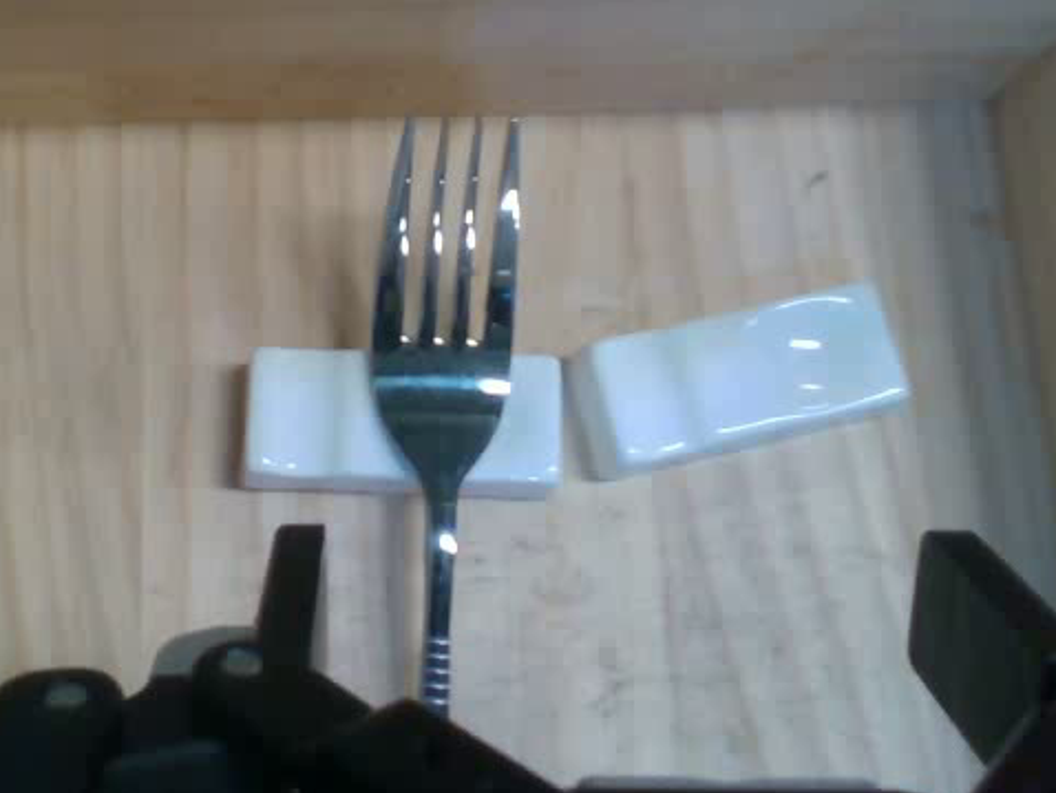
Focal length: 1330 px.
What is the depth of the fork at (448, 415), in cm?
30.2
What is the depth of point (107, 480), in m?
0.31
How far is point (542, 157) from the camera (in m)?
0.34
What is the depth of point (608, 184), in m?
0.34
